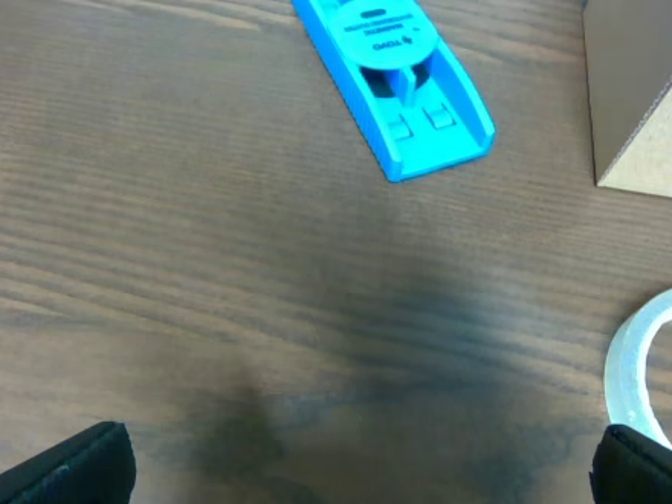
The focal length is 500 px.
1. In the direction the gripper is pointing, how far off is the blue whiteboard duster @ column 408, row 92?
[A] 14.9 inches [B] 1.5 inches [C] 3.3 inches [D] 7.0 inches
D
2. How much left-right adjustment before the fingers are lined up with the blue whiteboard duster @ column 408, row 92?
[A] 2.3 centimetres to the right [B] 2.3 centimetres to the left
A
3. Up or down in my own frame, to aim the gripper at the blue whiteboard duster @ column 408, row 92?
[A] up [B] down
A
